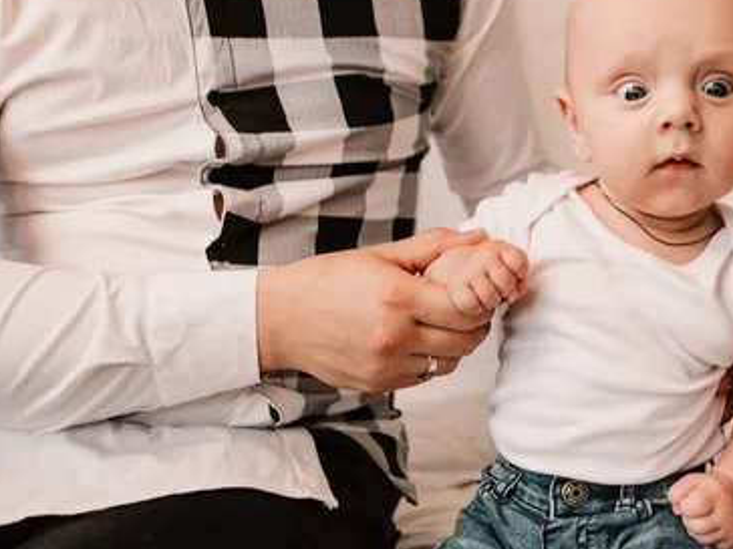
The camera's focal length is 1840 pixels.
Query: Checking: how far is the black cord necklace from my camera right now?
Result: Roughly 1.34 m
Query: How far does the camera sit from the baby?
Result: Roughly 1.31 m
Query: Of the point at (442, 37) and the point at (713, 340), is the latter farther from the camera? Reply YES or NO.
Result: NO
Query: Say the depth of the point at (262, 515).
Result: Roughly 1.36 m
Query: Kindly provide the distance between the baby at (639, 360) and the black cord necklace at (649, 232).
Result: Roughly 0.10 m
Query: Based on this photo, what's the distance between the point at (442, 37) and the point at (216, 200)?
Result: Roughly 0.25 m
